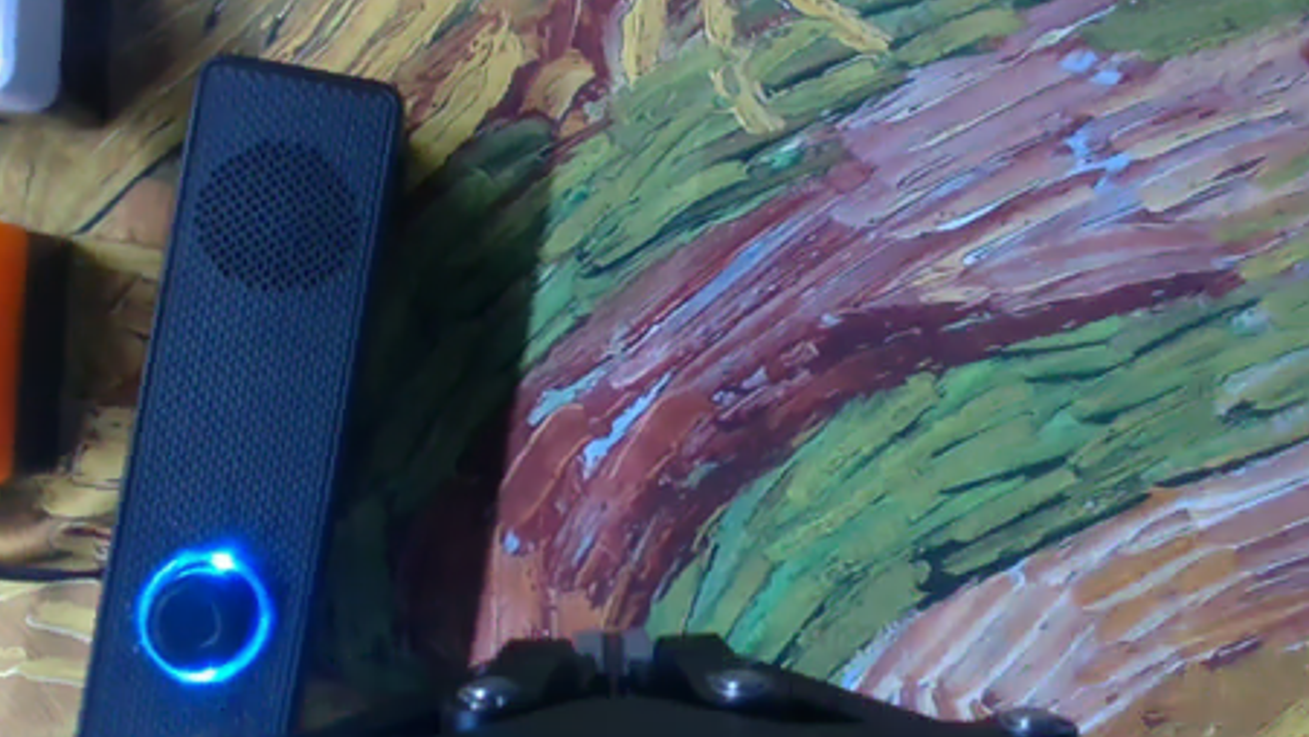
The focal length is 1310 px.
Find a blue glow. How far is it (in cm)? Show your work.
Position in the image: (207, 561)
Opposite edges: (158, 570), (250, 662)
Size in the image = sqrt((250 - 158)**2 + (662 - 570)**2) = 130 px
Physical size ~ 3.6 cm
Distance = focal length * physical size / size in the image = 1310 * 3.6 / 130 = 36.3 cm
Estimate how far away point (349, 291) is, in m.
0.370
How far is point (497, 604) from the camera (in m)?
0.419
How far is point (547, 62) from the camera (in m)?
0.428
